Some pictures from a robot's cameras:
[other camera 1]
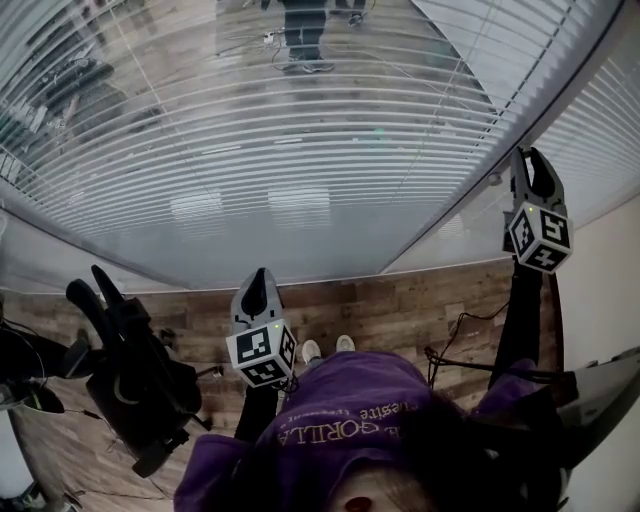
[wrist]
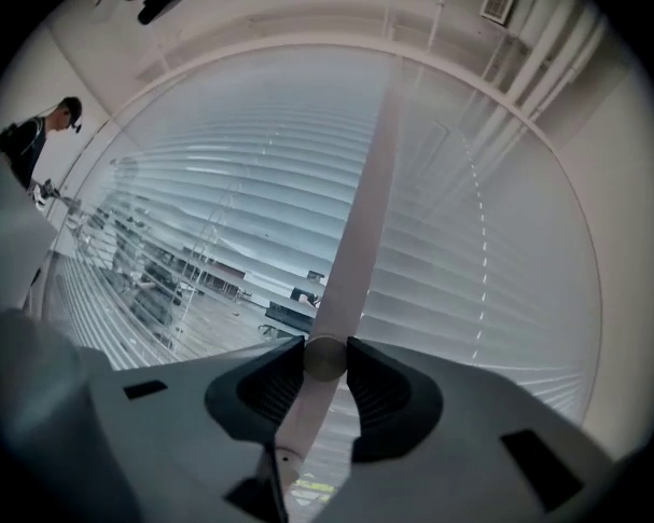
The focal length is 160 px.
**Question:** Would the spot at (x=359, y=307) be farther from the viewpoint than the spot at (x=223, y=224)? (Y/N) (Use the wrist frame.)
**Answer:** N

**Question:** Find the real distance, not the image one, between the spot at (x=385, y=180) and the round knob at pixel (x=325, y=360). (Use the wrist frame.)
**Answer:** Taking depth into account, the spot at (x=385, y=180) and the round knob at pixel (x=325, y=360) are 140 millimetres apart.

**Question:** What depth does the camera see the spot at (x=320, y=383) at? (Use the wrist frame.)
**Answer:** Measured from the camera, the spot at (x=320, y=383) is 95 millimetres away.

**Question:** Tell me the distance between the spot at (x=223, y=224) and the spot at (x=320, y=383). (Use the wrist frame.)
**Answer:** Measured in 3D, the distance from the spot at (x=223, y=224) to the spot at (x=320, y=383) is 180 millimetres.

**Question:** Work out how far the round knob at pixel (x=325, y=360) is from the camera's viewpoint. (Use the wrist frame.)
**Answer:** From the look of it, the round knob at pixel (x=325, y=360) is 95 millimetres from the camera.

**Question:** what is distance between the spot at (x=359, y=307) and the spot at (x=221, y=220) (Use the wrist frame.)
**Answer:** The 3D distance between the spot at (x=359, y=307) and the spot at (x=221, y=220) comes to 173 millimetres.

